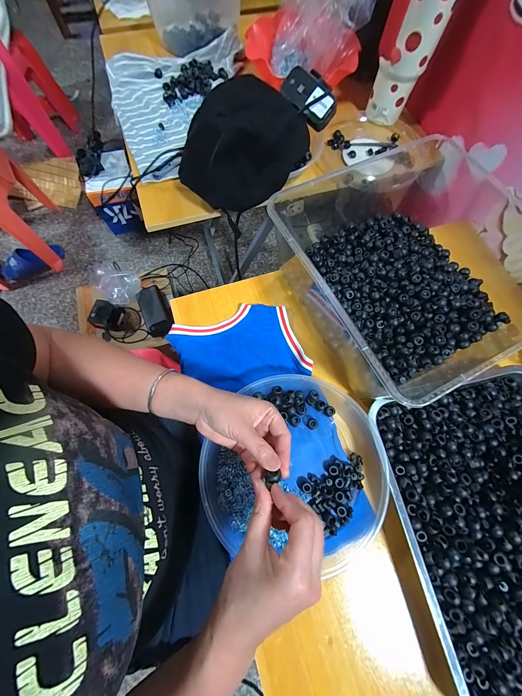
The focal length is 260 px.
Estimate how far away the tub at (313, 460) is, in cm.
34.2
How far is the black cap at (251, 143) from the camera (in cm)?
39.4
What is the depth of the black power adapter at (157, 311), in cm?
78.3
